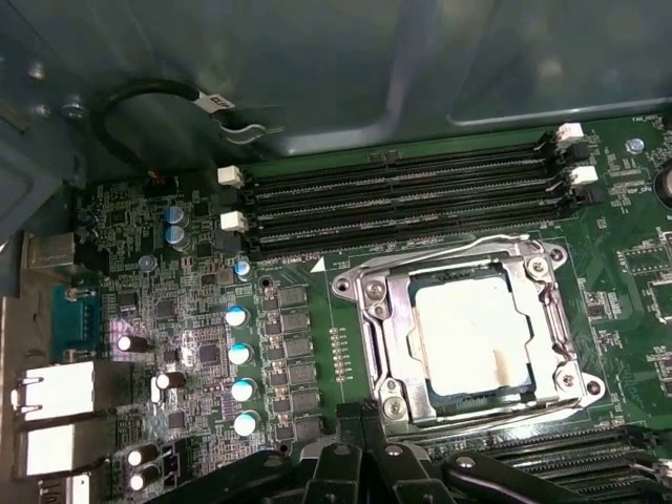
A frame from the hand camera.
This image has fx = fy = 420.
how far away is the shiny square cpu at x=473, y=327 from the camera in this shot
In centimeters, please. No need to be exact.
17 centimeters
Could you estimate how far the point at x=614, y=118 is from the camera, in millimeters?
201 millimeters
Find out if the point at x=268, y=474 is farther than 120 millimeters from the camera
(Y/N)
N
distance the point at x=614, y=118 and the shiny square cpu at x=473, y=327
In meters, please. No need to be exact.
0.13 meters
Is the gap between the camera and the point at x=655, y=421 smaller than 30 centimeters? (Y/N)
Y
